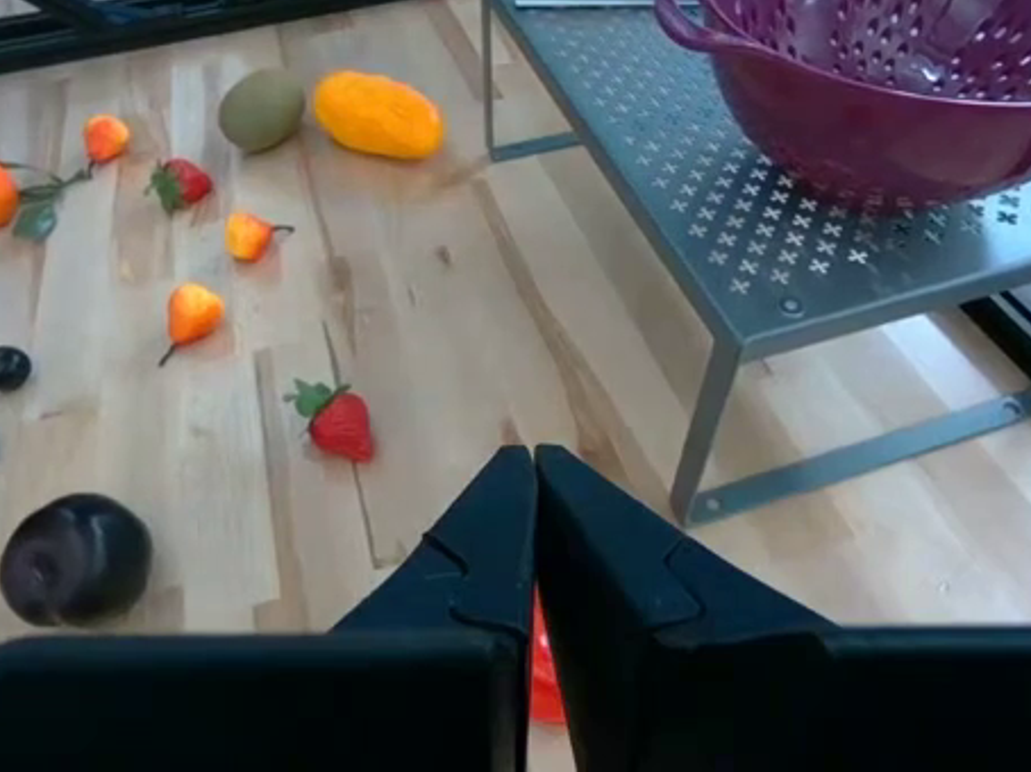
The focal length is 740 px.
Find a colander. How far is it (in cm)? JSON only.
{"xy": [929, 71], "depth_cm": 30.2}
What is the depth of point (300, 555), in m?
0.352
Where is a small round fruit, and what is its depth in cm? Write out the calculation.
Position in the image: (260, 112)
Opposite edges: (228, 136), (299, 83)
Span in the image = sqrt((299 - 228)^2 + (136 - 83)^2) = 89 px
True span ≈ 6.7 cm
Distance = focal length * true span / span in the image = 740 * 6.7 / 89 = 55.7 cm
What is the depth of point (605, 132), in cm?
32.6
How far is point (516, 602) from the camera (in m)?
0.063
